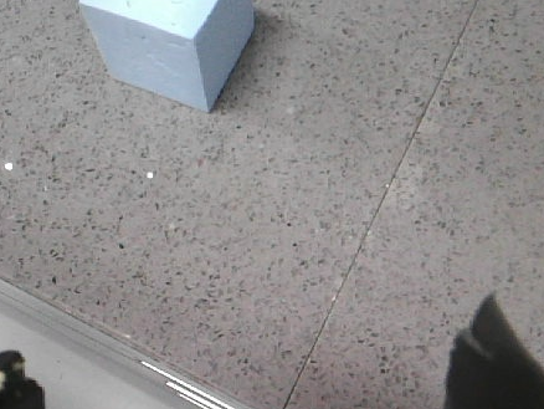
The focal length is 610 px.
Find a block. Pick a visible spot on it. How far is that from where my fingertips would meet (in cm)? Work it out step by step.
Where the fingertips would meet: pixel (242, 391), depth ≈ 11.7 cm
Block: pixel (165, 4), depth ≈ 27.2 cm
Ahead = object depth − fingertip depth = 27.2 − 11.7 = 15.5 cm
Right of the fingertips ≈ -3.0 cm
Down from the fingertips ≈ -12.9 cm
Total distance = √(ahead² + right² + down²) = √(15.5² + (-3.0)² + (-12.9)²) = 20.4 cm
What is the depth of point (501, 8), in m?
0.333
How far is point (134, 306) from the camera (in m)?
0.281
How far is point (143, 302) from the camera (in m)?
0.282
